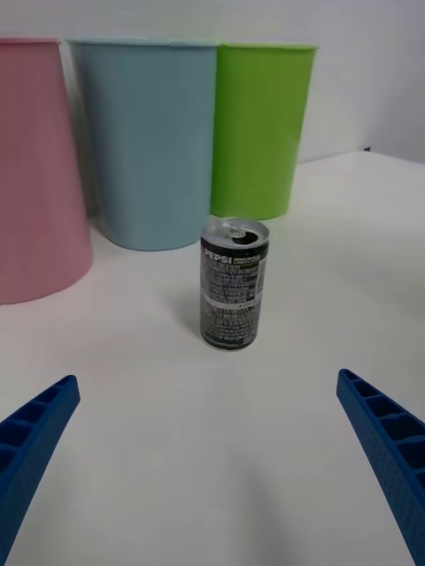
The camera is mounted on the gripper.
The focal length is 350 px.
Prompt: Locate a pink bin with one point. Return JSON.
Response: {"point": [34, 169]}

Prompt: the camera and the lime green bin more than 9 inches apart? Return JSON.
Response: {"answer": true}

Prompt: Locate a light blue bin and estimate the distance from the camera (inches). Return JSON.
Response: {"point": [146, 142], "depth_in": 14.5}

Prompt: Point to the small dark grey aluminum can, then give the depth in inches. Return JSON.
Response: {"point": [234, 284], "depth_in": 10.3}

